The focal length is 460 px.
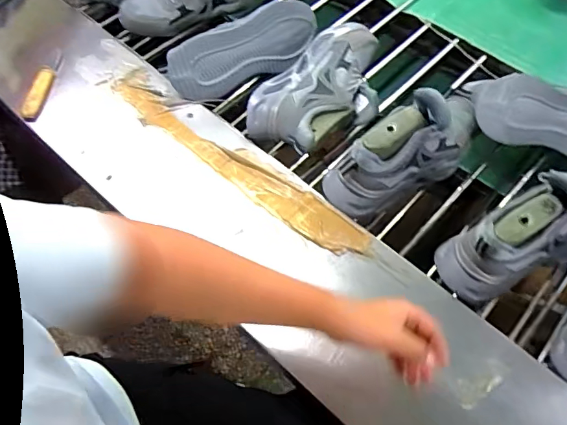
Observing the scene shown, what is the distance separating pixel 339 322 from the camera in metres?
0.483

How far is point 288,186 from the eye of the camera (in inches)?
29.44

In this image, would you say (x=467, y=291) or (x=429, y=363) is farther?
(x=467, y=291)

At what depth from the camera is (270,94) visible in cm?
79.1

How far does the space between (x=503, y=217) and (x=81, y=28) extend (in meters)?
0.848

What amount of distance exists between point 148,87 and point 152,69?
0.056 meters

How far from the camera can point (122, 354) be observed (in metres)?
0.618

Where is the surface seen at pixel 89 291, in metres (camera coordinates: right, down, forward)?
(-0.194, 0.079, 0.463)

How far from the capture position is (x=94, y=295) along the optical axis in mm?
466

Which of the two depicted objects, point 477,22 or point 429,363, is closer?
point 429,363

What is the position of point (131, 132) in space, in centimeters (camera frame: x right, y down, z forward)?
(-26.1, -13.8, 79.9)

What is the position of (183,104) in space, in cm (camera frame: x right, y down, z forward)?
(-17.8, -19.1, 82.0)

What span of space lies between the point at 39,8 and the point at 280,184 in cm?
63.9

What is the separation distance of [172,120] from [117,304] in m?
0.414

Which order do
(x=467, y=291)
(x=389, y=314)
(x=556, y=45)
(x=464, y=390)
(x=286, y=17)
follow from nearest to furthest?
(x=389, y=314) < (x=464, y=390) < (x=467, y=291) < (x=286, y=17) < (x=556, y=45)

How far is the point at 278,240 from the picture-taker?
0.708 meters

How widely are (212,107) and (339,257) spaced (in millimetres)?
359

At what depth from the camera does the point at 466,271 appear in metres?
0.677

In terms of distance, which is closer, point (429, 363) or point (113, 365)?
point (429, 363)

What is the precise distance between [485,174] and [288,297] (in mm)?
868

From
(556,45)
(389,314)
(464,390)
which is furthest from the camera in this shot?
(556,45)

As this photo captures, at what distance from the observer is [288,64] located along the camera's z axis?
2.836ft

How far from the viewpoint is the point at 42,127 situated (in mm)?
795
